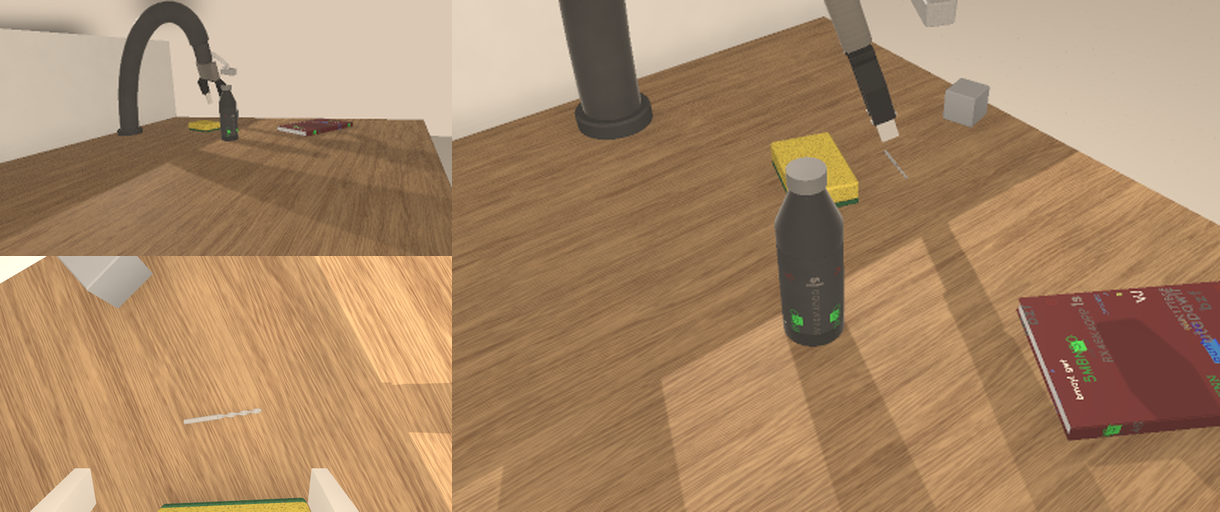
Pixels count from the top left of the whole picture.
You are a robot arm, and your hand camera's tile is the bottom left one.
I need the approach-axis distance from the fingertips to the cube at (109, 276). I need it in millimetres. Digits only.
89
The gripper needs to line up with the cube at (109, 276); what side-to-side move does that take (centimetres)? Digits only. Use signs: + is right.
-6.6
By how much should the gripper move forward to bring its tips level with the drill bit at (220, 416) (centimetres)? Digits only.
7.9
